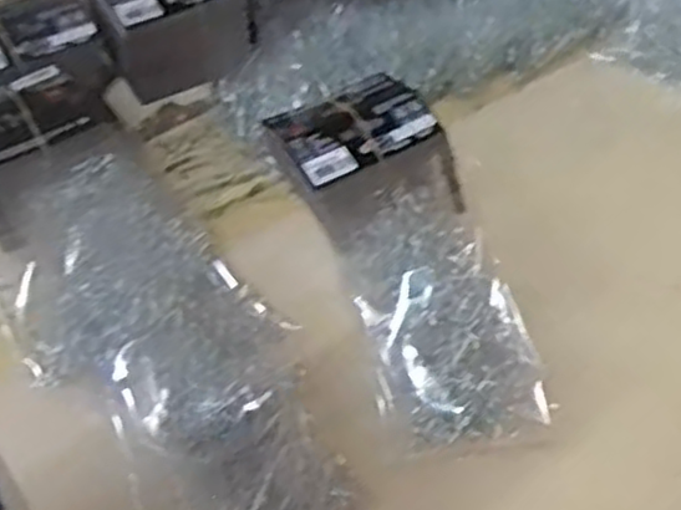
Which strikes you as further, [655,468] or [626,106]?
[626,106]

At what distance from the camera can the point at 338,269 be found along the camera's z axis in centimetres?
54.6

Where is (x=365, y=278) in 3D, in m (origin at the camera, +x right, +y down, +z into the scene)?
(0.016, 0.014, 0.516)

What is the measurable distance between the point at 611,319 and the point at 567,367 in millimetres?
52

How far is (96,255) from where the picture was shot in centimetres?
50.9

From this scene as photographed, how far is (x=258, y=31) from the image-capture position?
0.637 meters

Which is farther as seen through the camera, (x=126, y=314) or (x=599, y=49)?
(x=599, y=49)

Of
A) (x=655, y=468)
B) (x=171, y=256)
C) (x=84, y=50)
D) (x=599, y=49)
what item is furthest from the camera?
(x=599, y=49)

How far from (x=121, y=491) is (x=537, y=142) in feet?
1.234

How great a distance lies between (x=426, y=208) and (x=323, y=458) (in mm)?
178

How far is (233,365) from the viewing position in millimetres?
482

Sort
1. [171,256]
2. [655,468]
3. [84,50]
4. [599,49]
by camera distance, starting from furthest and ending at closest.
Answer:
[599,49]
[84,50]
[171,256]
[655,468]

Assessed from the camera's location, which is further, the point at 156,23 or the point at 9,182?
the point at 156,23

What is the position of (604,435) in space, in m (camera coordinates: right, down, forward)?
(0.153, 0.105, 0.470)

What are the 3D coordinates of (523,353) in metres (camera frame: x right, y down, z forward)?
(0.110, 0.060, 0.492)

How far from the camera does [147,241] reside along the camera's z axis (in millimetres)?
516

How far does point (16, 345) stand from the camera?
51.2cm

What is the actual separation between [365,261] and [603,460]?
184 millimetres

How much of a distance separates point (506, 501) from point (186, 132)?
13.97 inches

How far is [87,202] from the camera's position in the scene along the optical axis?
20.77 inches

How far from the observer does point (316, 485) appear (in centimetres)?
44.7

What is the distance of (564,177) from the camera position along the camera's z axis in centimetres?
59.3

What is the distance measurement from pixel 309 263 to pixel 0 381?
195 mm
